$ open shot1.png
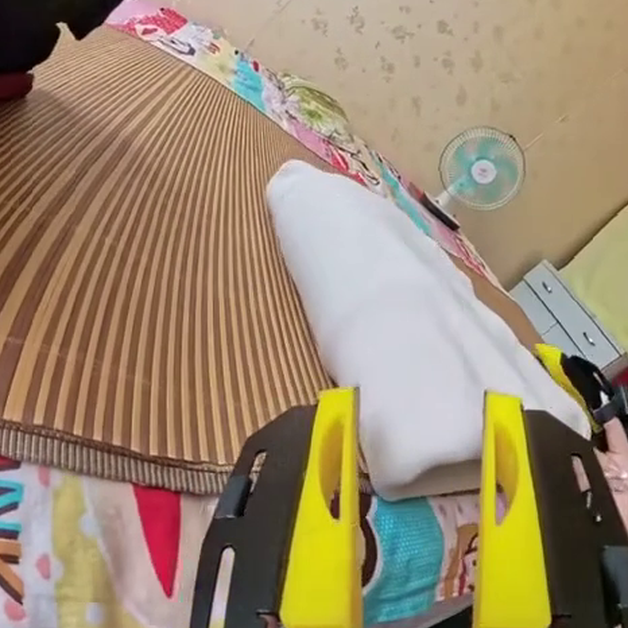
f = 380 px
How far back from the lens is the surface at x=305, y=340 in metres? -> Roughly 0.353 m.
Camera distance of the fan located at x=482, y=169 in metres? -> Looks like 1.748 m.
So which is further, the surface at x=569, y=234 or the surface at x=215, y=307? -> The surface at x=569, y=234 is farther.
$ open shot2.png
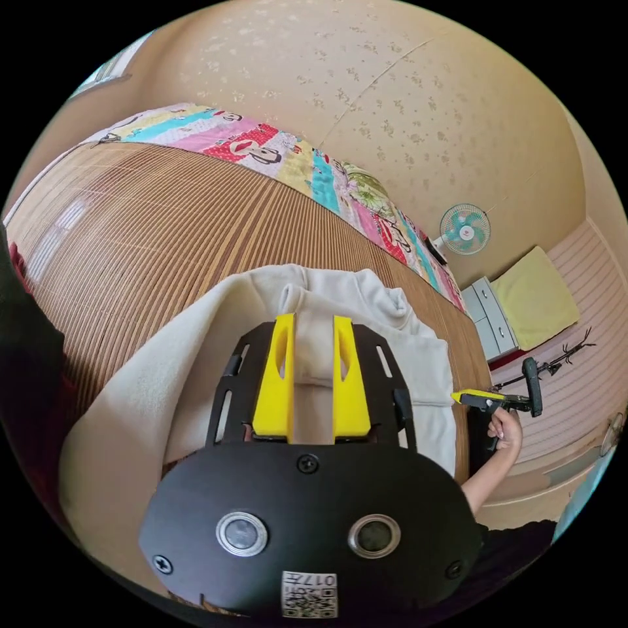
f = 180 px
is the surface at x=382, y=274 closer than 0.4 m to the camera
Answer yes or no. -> No
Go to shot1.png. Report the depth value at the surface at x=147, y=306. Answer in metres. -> It's roughly 0.259 m from the lens.
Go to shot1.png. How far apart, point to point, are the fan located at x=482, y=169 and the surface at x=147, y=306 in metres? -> The distance is about 1.898 m.
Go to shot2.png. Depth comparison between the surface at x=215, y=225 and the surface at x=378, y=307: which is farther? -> The surface at x=378, y=307, it's more distant.
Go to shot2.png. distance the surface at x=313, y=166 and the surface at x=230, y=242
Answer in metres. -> I get 0.781 m.
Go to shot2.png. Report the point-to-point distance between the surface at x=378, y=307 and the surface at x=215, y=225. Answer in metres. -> I'd say 0.348 m.
